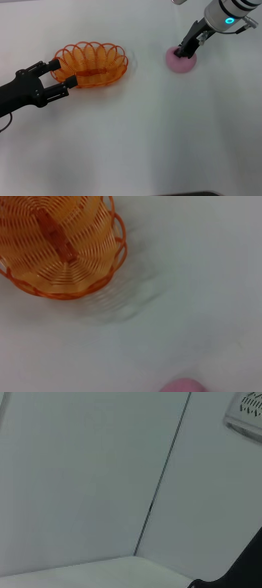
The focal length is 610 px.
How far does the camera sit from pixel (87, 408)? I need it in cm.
69.1 cm

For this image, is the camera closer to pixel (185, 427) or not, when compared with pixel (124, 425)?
no

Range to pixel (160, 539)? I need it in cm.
93.2 cm

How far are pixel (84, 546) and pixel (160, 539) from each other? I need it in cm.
16.9 cm

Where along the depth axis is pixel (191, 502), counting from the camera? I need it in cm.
91.0 cm

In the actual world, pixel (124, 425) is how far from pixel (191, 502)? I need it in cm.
19.4 cm

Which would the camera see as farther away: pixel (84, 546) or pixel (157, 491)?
pixel (157, 491)

